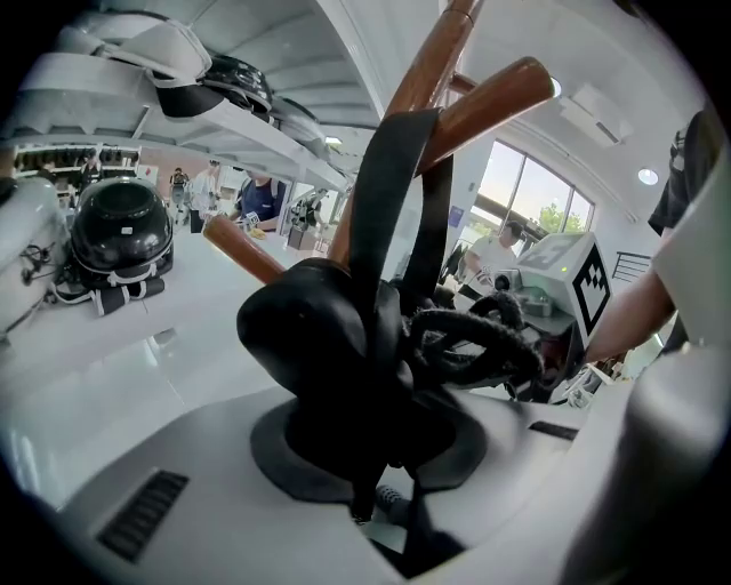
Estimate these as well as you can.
[INFO] point (280, 237) distance to camera (cm): 114
[INFO] camera range to point (294, 184) (cm): 111
[INFO] distance from point (247, 213) to point (266, 187) (cm): 28
[INFO] depth to point (266, 187) (cm): 114
[INFO] depth at point (504, 181) (cm): 353
